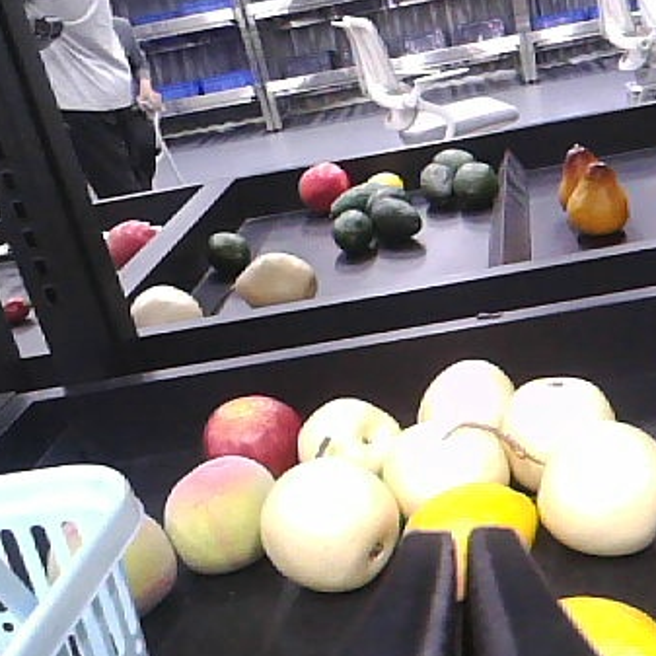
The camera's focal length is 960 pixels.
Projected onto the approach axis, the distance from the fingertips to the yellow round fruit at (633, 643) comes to 260mm.
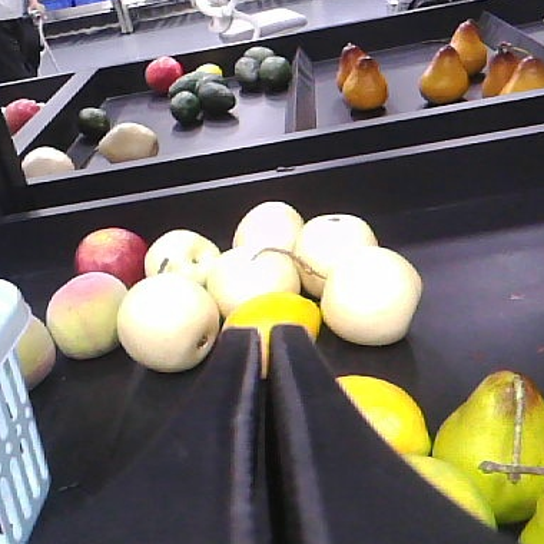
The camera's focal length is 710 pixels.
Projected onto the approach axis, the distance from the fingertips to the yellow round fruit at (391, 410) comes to 260mm.
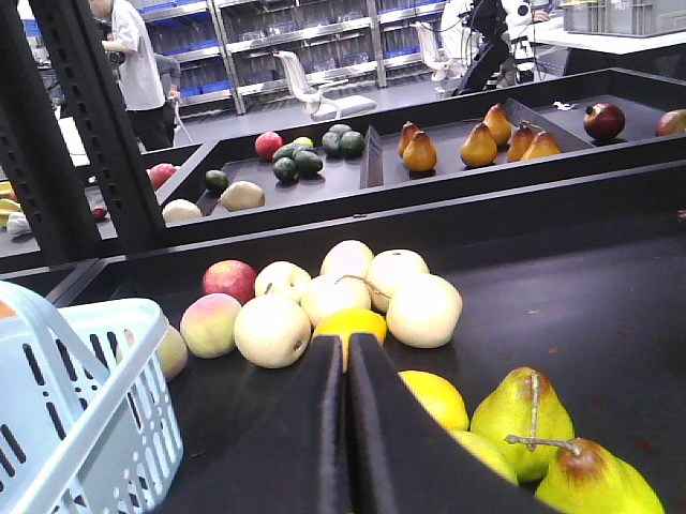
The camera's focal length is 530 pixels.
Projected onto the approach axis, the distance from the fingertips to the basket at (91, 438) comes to 166mm.
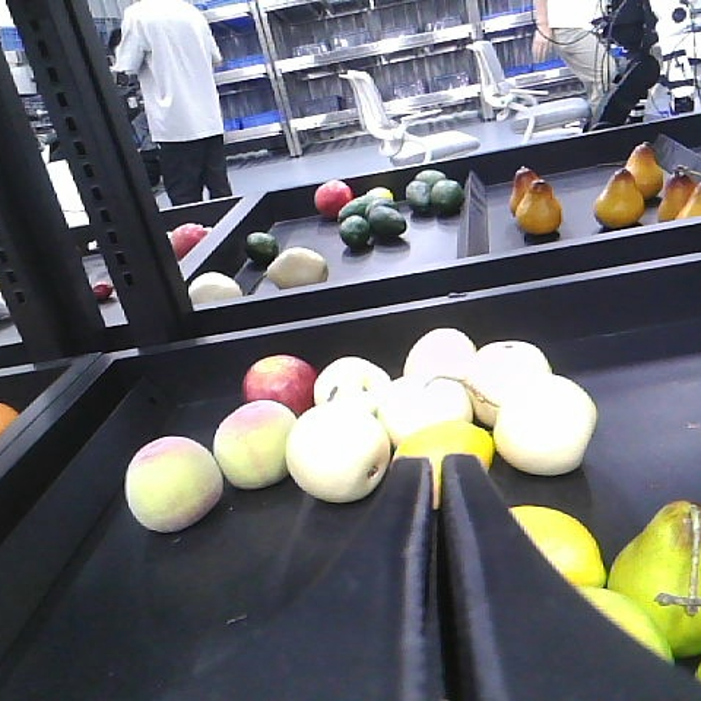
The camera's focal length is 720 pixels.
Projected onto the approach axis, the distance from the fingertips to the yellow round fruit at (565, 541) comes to 261mm.
